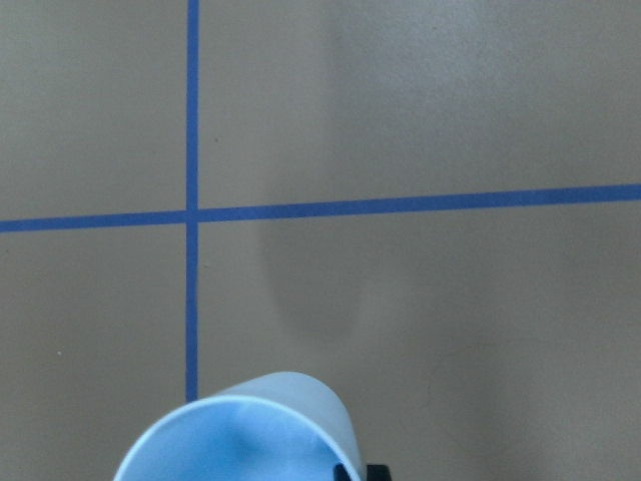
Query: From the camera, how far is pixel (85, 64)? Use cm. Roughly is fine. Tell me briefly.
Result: Pixel (85, 64) appears at a camera distance of 39cm.
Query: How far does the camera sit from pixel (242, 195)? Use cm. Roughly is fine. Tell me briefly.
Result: The camera sees pixel (242, 195) at a depth of 35cm.
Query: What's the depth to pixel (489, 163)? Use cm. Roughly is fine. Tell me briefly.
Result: Relative to the camera, pixel (489, 163) sits at a depth of 31cm.
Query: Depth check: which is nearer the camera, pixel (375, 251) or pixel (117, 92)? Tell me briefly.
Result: The nearer to the camera, of pixel (375, 251) and pixel (117, 92), is pixel (375, 251).
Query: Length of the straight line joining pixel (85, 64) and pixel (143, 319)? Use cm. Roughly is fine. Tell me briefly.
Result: A straight line from pixel (85, 64) to pixel (143, 319) would be 22cm long.
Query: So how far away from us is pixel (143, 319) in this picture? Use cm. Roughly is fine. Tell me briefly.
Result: From the viewpoint of this photo, pixel (143, 319) is 36cm away.
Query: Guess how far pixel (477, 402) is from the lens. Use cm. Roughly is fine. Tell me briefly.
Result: Looking through the camera, pixel (477, 402) is about 30cm away.
